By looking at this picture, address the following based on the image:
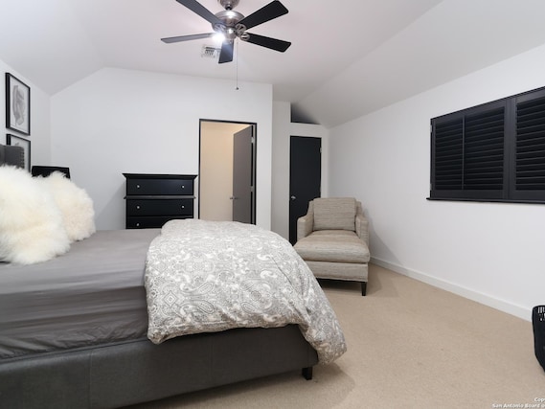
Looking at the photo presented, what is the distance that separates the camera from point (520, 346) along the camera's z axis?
1993 millimetres

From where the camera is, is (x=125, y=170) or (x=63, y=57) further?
(x=125, y=170)

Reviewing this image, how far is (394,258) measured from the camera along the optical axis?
3919 mm

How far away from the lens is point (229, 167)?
5718 mm

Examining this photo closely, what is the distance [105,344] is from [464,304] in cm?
290

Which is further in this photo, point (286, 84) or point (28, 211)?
point (286, 84)

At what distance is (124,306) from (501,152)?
312 cm

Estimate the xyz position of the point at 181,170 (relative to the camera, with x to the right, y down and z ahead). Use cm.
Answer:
(-124, -47, 403)

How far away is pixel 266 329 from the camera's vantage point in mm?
1422

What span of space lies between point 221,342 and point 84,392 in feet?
1.84

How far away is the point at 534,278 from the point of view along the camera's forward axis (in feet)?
7.79

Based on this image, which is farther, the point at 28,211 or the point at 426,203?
the point at 426,203

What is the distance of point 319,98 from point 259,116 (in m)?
1.07

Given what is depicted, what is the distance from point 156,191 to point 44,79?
5.38 feet

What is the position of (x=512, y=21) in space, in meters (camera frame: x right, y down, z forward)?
(1.79, -1.36, 2.25)

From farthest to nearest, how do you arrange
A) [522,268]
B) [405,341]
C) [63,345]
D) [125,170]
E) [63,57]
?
[125,170] > [63,57] > [522,268] > [405,341] > [63,345]

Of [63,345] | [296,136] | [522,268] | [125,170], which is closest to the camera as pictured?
[63,345]

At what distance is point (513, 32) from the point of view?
231 centimetres

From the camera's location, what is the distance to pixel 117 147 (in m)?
3.80

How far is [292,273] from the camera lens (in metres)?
1.46

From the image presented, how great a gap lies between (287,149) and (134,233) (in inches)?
131

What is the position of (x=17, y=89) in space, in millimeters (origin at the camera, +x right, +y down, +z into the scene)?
(-2400, -1082, 2766)

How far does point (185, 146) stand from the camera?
4041mm
